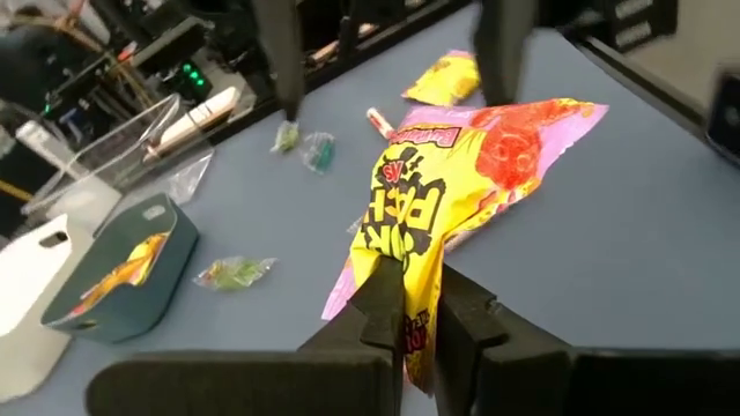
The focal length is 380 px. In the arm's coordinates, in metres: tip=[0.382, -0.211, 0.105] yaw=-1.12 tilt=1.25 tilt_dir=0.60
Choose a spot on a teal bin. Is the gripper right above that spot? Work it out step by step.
Teal bin: at (127, 312)
Where the gripper would land: (407, 277)
Error right in the picture: about -0.288 m
Error up in the picture: about 0.124 m (as if seen from straight overhead; perspective puts the point's pixel below the landing spot)
Picture right, in the arm's axes = (cos(yaw), sin(yaw)) = (cos(-1.12), sin(-1.12)) = (0.436, -0.900)
Picture up, in the arm's axes = (-sin(yaw), cos(yaw)) = (0.900, 0.436)
Move = error right * picture right + error up * picture up = -0.288 * (0.436, -0.900) + 0.124 * (0.900, 0.436) = (-0.014, 0.313) m
Target = tip + move = (0.382, -0.211) + (-0.014, 0.313) = (0.368, 0.102) m
Length of the move = sqrt((-0.014)^2 + 0.313^2) = 0.313 m
Lined up (within 0.02 m)? 0.313 >= 0.02, so no
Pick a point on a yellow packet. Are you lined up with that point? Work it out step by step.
Yellow packet: at (448, 81)
Where the gripper would land: (407, 277)
Error right in the picture: about 0.037 m
Error up in the picture: about 0.311 m
Picture right, in the arm's axes = (cos(yaw), sin(yaw)) = (cos(-1.12), sin(-1.12)) = (0.436, -0.900)
Picture up, in the arm's axes = (-sin(yaw), cos(yaw)) = (0.900, 0.436)
Move = error right * picture right + error up * picture up = 0.037 * (0.436, -0.900) + 0.311 * (0.900, 0.436) = (0.296, 0.102) m
Target = tip + move = (0.382, -0.211) + (0.296, 0.102) = (0.678, -0.109) m
Length of the move = sqrt(0.296^2 + 0.102^2) = 0.313 m
Lined up (within 0.02 m)? 0.313 >= 0.02, so no
